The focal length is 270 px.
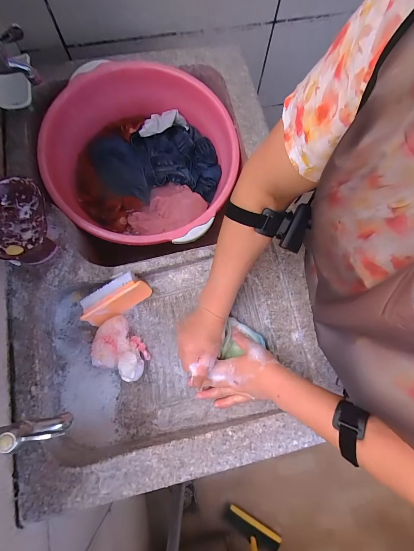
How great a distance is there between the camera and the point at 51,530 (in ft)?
1.58

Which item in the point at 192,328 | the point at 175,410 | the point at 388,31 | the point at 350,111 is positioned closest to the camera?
the point at 388,31

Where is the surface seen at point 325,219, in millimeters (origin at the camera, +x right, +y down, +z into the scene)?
(122, -58, 282)

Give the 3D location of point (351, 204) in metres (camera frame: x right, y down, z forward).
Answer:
(0.124, -0.061, 0.233)

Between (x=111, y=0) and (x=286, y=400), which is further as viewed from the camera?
(x=111, y=0)

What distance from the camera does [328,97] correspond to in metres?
0.23

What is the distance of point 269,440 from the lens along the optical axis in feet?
1.46

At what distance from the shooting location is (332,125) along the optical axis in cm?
23.2

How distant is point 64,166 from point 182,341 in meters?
0.50

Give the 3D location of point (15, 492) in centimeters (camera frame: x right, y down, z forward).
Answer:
(-28.9, 32.8, 41.1)

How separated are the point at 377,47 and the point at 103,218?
597 millimetres

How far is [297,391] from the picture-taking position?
1.275 feet

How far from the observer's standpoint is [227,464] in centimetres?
43.3

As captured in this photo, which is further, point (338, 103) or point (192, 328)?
point (192, 328)

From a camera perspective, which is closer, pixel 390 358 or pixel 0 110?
pixel 390 358

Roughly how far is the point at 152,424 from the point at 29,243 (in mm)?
396

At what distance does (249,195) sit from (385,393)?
10.31 inches

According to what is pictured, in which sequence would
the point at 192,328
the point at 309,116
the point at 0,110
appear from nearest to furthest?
the point at 309,116 < the point at 192,328 < the point at 0,110

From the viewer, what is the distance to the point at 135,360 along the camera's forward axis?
49.4 centimetres

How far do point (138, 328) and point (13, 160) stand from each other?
43.1 cm

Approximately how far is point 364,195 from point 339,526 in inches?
60.73

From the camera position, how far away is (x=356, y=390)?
0.28 m

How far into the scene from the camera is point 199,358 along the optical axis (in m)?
0.45
